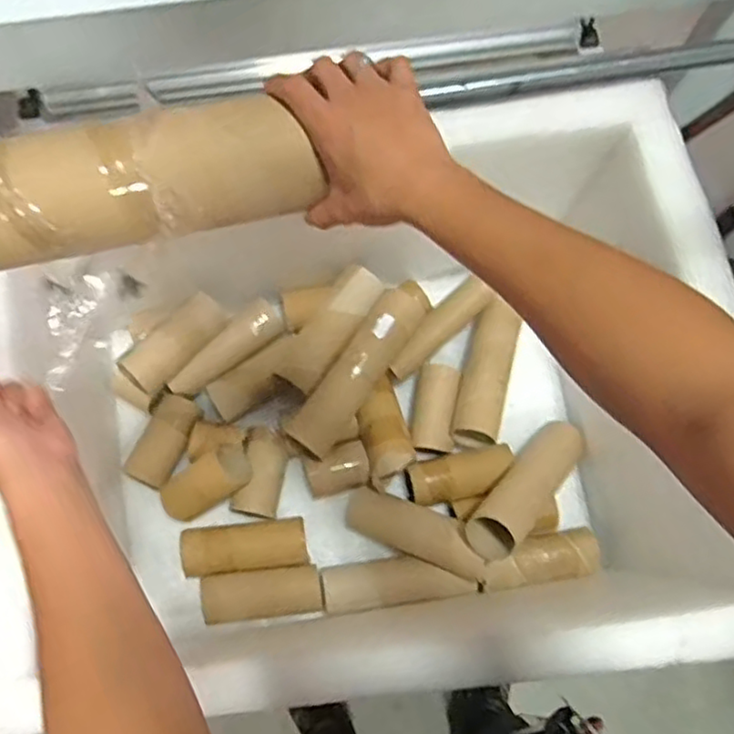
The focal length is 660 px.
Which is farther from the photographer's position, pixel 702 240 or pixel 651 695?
pixel 651 695

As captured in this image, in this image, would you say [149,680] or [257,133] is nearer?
[149,680]

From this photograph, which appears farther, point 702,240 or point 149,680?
point 702,240

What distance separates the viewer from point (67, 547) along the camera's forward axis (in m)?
0.355

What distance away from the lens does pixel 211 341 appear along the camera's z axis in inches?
46.90

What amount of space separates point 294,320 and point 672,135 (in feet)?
2.130

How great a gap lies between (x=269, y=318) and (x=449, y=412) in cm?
36.7

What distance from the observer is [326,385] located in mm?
1138

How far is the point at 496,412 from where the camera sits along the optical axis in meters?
1.145

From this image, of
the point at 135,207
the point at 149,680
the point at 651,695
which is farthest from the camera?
the point at 651,695

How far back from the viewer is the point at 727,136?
4.556 feet

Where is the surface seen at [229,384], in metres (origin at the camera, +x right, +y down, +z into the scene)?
(-0.247, 0.040, 1.152)

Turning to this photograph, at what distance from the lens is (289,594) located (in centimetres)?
108.0

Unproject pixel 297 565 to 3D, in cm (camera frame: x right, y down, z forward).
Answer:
(-12.4, 34.4, 109.3)

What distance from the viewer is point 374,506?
1.140m

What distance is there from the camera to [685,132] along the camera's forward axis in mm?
885

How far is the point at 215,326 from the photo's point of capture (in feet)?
3.909

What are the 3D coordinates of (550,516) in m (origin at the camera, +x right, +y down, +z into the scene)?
(0.311, 0.269, 1.151)

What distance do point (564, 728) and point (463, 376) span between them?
698 mm

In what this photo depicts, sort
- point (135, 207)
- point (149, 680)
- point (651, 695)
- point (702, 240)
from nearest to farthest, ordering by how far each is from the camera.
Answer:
point (149, 680)
point (135, 207)
point (702, 240)
point (651, 695)

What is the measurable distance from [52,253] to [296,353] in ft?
2.293

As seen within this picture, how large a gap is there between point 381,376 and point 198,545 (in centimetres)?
42.9

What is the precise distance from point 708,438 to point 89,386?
105.8cm
